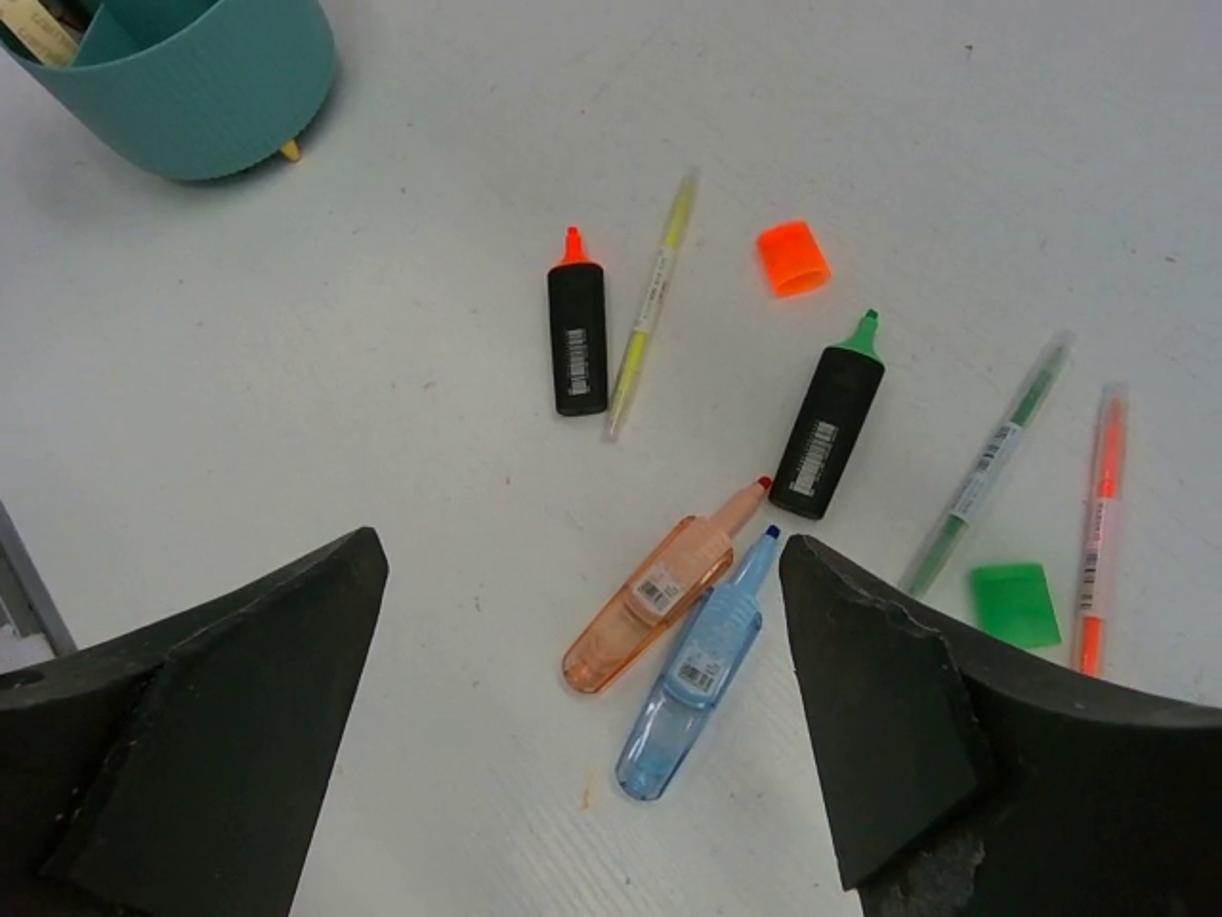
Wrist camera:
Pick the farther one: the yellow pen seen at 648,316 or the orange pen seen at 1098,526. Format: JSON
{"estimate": "yellow pen"}
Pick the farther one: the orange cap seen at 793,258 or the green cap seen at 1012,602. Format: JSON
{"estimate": "orange cap"}
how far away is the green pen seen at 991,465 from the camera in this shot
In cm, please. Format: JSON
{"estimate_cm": 30.7}
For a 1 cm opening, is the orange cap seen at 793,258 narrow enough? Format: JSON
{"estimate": false}
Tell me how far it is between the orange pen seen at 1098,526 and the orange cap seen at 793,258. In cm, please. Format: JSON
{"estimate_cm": 16.9}
